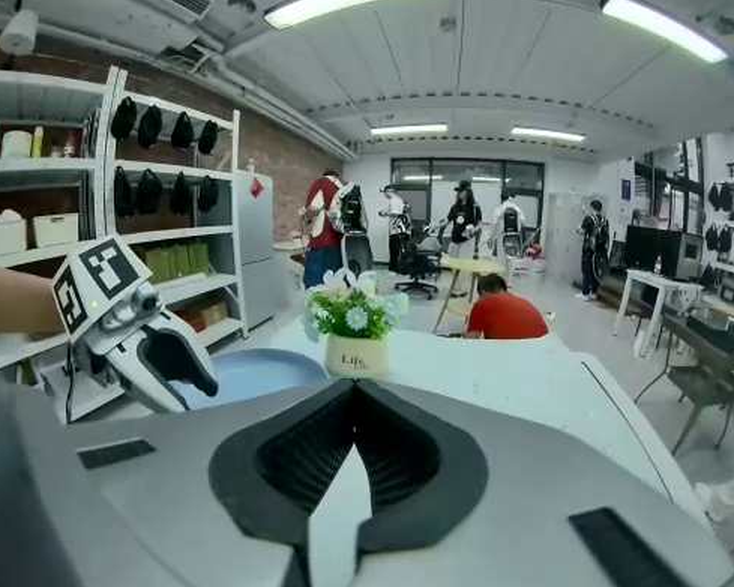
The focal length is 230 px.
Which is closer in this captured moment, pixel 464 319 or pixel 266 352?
pixel 266 352

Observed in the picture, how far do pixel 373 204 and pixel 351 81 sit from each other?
286.5 centimetres

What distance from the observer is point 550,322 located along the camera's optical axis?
2.425m

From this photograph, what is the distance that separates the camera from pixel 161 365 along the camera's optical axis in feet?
0.656

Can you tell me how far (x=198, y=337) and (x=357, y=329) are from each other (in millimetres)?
1866

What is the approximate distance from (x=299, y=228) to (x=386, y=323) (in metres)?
3.679

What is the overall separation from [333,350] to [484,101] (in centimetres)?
368.7

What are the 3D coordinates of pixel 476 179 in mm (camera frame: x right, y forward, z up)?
(2352, 4220, 2356)

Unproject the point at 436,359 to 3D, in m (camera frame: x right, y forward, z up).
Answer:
(0.154, 0.499, -0.149)

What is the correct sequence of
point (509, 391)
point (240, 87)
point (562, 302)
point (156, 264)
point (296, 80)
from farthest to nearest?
point (562, 302), point (296, 80), point (240, 87), point (156, 264), point (509, 391)

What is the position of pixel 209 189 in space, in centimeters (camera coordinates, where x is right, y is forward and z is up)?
(-112.0, 130.5, 71.5)

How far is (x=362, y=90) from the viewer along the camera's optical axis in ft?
7.976

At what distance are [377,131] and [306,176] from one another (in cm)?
146.9

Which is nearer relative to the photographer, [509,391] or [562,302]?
[509,391]

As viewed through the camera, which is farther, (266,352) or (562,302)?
(562,302)

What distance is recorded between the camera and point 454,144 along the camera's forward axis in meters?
4.037

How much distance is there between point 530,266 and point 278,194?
5.017 metres

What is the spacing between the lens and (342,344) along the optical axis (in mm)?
406

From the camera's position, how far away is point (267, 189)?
79.12 inches

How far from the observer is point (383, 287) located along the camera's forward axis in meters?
3.684

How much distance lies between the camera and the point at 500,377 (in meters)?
0.423

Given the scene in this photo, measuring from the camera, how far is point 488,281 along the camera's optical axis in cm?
141.9

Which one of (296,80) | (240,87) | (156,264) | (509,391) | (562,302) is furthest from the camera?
(562,302)
